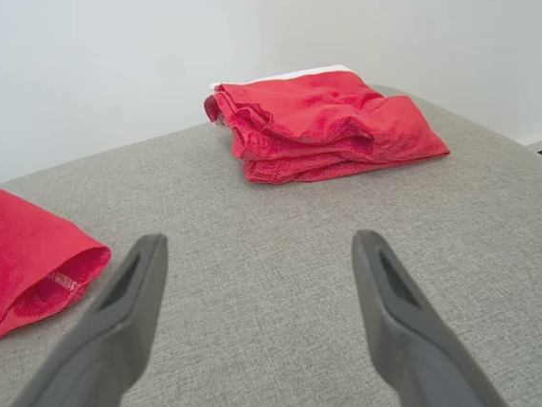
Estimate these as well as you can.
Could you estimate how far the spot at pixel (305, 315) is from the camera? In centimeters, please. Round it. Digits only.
24
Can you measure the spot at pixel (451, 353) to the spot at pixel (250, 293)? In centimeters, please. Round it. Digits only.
19
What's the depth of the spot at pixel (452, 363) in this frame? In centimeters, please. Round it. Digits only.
8
